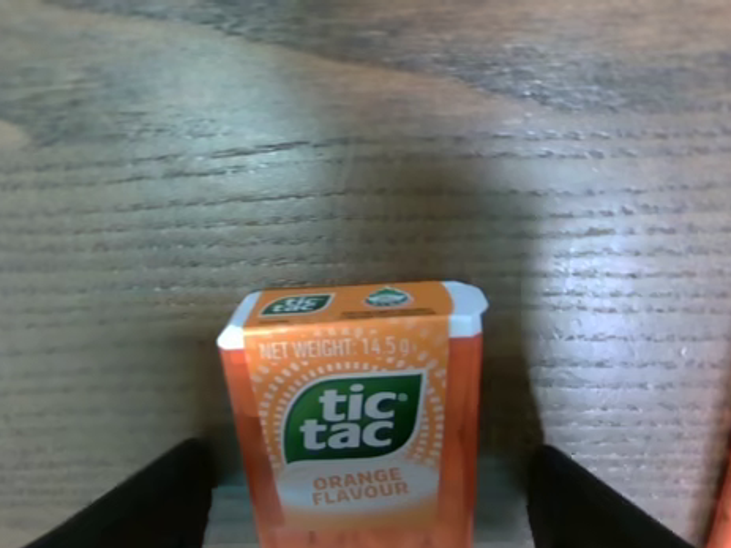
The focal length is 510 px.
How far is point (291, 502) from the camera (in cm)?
8.2
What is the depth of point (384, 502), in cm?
8.2
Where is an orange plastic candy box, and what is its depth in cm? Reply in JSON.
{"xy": [354, 357], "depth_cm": 7.3}
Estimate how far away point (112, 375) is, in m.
0.092
